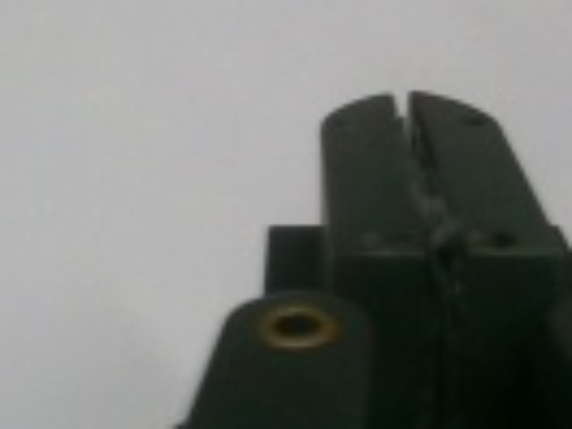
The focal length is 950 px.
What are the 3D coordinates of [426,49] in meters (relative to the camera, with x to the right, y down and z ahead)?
(0.035, -0.041, 0.229)

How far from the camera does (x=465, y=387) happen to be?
3.11 inches

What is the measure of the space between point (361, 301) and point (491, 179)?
19 millimetres

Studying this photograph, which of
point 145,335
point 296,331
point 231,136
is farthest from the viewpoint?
point 231,136

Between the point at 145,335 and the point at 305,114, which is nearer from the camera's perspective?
the point at 145,335

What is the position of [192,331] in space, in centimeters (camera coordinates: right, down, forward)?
(-1.9, 2.4, 20.0)

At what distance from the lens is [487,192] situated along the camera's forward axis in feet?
0.286

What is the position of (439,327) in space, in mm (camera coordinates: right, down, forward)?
(13, 9, 80)

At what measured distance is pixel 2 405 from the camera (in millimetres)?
197

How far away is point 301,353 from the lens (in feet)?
0.232

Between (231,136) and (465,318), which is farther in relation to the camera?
(231,136)

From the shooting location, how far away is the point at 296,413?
0.211ft

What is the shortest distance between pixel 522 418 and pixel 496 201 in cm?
1.9

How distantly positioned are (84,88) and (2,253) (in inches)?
1.83

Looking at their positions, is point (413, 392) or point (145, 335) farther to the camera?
point (145, 335)

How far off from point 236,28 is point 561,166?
8.8 cm

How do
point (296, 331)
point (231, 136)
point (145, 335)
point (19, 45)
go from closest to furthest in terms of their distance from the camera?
point (296, 331)
point (145, 335)
point (231, 136)
point (19, 45)

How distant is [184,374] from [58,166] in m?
0.061

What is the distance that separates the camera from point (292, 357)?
0.070m

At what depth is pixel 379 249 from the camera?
0.080 metres

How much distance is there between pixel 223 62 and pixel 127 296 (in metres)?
0.064

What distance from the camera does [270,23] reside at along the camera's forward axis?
23.8 centimetres

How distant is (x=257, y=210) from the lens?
8.36 inches
